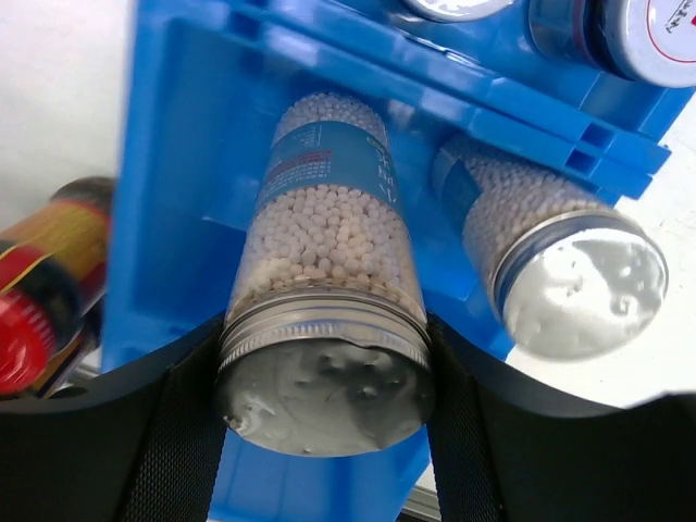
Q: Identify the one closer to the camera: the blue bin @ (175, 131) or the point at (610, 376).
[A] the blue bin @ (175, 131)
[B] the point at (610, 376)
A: A
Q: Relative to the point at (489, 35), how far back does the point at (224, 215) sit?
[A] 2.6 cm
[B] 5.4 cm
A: B
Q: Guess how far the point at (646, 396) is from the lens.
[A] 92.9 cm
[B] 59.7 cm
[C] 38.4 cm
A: C
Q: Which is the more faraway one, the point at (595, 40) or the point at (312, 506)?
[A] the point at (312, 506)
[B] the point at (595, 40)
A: A
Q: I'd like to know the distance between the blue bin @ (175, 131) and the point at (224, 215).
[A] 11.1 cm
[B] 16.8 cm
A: A
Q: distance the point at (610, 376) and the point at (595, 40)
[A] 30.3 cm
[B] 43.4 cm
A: A
